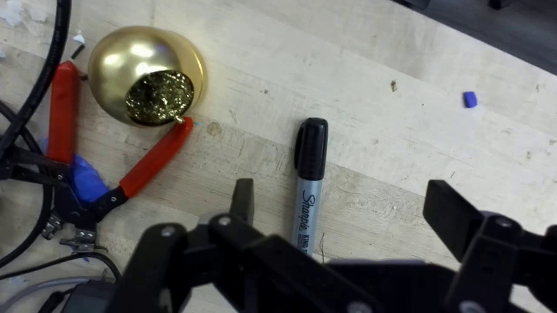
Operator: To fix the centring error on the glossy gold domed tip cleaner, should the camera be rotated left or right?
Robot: Left.
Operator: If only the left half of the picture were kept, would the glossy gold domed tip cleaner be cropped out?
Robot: No.
